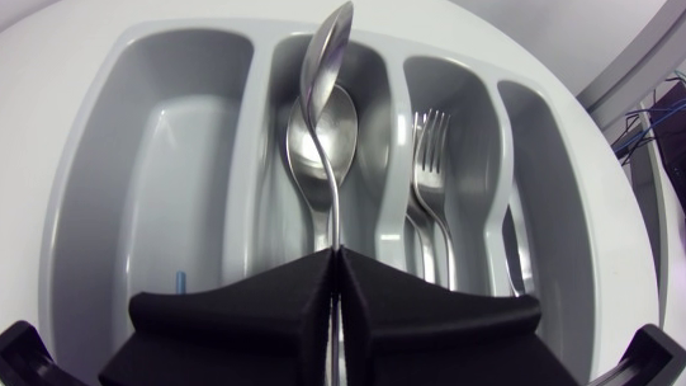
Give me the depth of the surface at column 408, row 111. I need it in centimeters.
12.5 cm

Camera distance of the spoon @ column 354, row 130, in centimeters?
15.8 cm

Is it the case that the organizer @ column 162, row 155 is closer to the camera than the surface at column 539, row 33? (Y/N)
Y

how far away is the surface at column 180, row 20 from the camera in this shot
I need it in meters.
0.115 m

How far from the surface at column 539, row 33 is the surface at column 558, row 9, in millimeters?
77 mm

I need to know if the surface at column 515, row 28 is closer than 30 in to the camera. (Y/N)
Y

